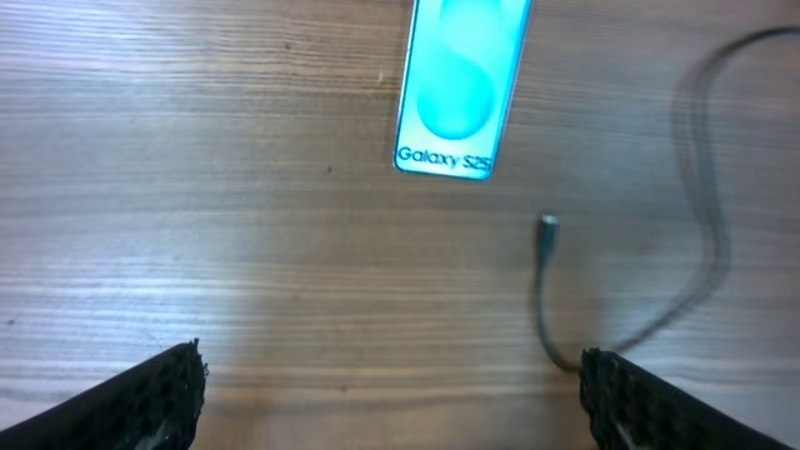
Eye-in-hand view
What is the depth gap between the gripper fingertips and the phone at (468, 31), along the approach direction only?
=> 208 mm
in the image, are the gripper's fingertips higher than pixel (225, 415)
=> Yes
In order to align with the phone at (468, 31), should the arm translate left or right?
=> Right
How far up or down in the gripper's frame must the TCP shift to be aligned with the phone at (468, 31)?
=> 70 mm up
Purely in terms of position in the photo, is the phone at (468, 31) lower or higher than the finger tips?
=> Higher
